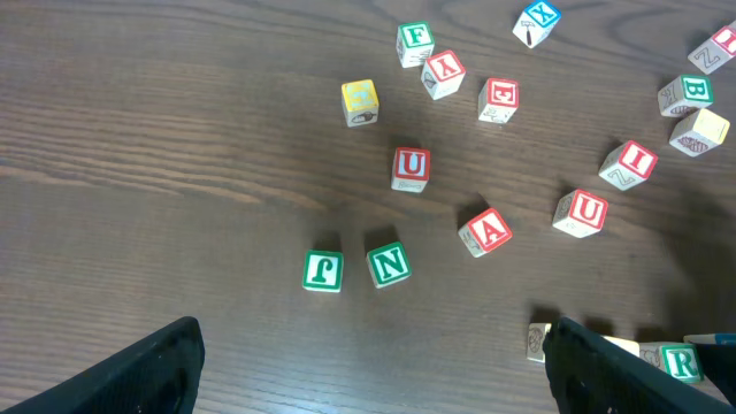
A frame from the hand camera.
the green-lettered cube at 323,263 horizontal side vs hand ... left
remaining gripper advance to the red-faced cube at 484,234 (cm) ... 20.3
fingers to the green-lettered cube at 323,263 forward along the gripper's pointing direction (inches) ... 7.1
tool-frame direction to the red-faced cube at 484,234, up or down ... down
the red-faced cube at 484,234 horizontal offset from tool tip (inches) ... right: 3.8
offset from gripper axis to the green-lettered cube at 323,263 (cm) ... left: 3.7, down: 10.2
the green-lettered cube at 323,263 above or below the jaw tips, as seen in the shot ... above
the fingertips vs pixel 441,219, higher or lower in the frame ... lower
